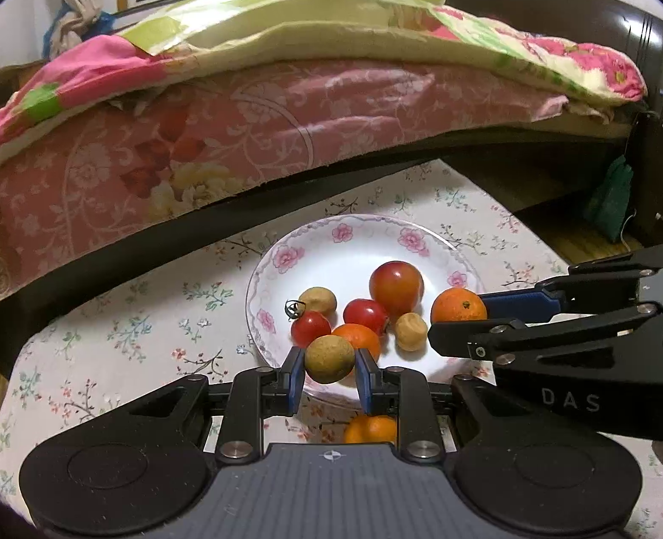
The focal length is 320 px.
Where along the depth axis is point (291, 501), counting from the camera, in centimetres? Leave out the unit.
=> 4.2
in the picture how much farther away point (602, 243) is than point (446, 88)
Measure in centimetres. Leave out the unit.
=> 49.2
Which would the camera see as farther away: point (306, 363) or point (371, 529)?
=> point (306, 363)
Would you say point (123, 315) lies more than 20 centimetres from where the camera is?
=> Yep
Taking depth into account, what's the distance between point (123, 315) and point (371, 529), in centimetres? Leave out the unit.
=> 29.1
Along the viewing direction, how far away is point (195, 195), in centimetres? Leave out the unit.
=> 26.0
